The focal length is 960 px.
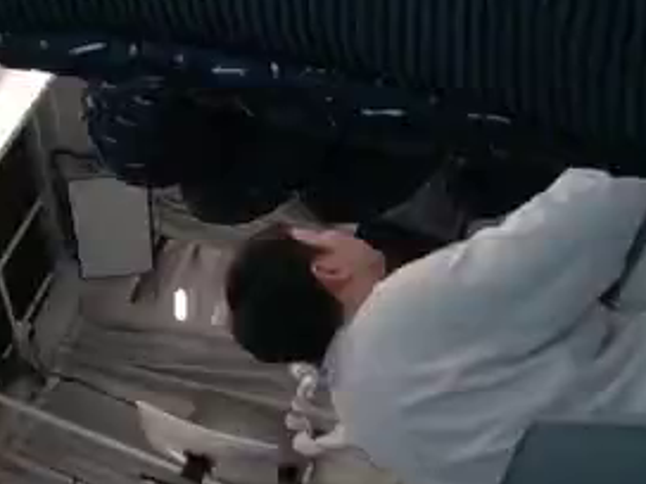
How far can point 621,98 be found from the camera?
0.064m

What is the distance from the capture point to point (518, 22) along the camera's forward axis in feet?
0.207

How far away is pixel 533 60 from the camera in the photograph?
0.210ft

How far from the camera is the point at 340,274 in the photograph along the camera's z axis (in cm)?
124.1

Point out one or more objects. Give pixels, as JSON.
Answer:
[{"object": "person", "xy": [526, 342]}]
